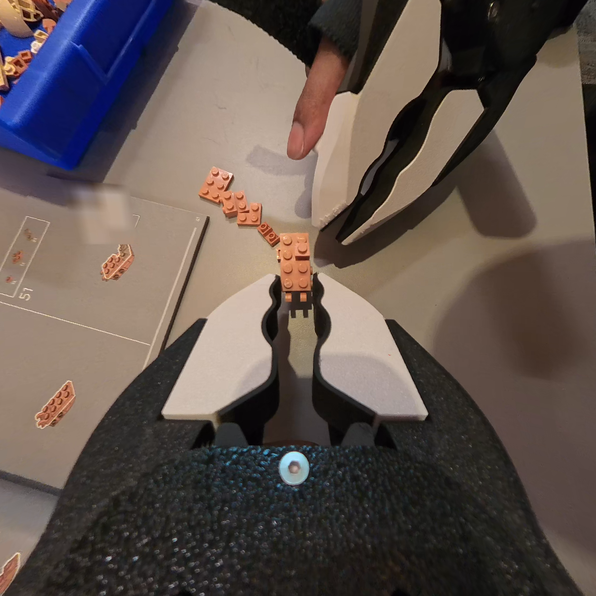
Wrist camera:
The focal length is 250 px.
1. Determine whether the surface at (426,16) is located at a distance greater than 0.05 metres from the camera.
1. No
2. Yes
2. Yes
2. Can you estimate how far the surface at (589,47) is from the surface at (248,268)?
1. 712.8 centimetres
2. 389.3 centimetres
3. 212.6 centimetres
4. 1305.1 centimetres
3. 212.6 centimetres
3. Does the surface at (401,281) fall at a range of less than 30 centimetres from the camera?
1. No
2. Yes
2. Yes
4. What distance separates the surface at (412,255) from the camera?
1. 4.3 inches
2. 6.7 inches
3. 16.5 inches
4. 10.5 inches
2. 6.7 inches
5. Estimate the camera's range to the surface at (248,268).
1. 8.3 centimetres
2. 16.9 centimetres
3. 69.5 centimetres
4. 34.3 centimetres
2. 16.9 centimetres
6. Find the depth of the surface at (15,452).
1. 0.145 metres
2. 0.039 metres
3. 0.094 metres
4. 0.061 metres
1. 0.145 metres
